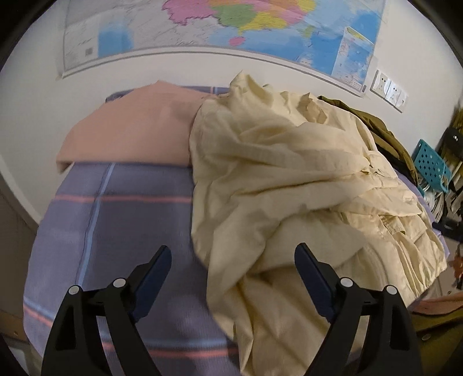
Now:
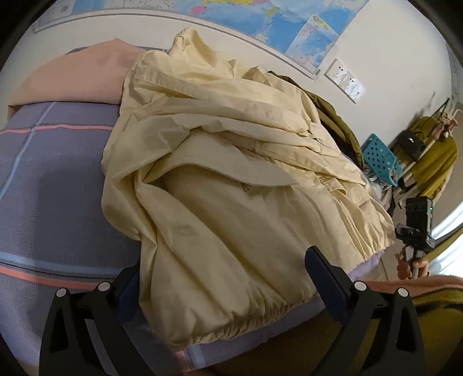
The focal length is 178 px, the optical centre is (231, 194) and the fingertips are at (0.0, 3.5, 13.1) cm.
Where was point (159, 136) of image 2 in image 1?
[256, 234]
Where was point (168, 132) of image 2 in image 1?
[263, 228]
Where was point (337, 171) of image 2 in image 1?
[398, 209]
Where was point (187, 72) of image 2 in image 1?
[253, 129]
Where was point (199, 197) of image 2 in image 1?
[294, 285]
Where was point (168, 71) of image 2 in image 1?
[236, 133]
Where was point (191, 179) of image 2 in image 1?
[285, 267]
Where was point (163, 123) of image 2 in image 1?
[256, 216]
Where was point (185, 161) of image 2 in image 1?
[283, 259]
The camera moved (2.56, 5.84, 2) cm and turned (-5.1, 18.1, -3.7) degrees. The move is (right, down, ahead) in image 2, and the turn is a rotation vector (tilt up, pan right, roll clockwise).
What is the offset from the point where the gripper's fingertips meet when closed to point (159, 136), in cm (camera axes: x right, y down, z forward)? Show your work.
Match in image 1: (256, 234)
Lens distortion: noticeable, but triangulation still works here
With the camera's turn undone = (256, 234) rotated by (5.1, -18.1, 3.7) degrees = (197, 217)
Shift in y = 217 − 136 = 81 px
Pixels from centre = 217 − 194 = 23 px
Depth = (focal length × move down − pixels from centre × move ahead) ÷ shift = (178 × 5.84 − 23 × 2) ÷ 81 = (1039.52 − 46) ÷ 81 = 993.52 ÷ 81 = 12.3 cm
Right of the camera ≈ -5.4 cm
Down from the camera ≈ -4.4 cm
Offset = (right, down, depth) − fingertips = (-5.4, -4.4, 12.3) − (0.0, 3.5, 13.1) = (-5.4, -7.9, -0.8) cm
If I closed now, would that point be between the fingertips? no
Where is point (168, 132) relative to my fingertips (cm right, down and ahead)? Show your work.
Match in image 1: (263, 228)
Lens distortion: small
With the camera's turn undone = (263, 228) rotated by (5.1, -18.1, 3.7) degrees = (205, 212)
Shift in y = 212 − 132 = 80 px
Pixels from centre = 212 − 194 = 18 px
Depth = (focal length × move down − pixels from centre × move ahead) ÷ shift = (178 × 5.84 − 18 × 2) ÷ 80 = (1039.52 − 36) ÷ 80 = 1003.52 ÷ 80 = 12.5 cm
Right of the camera ≈ -4.8 cm
Down from the camera ≈ -4.7 cm
Offset = (right, down, depth) − fingertips = (-4.8, -4.7, 12.5) − (0.0, 3.5, 13.1) = (-4.8, -8.2, -0.6) cm
If I closed now, would that point be between the fingertips? no
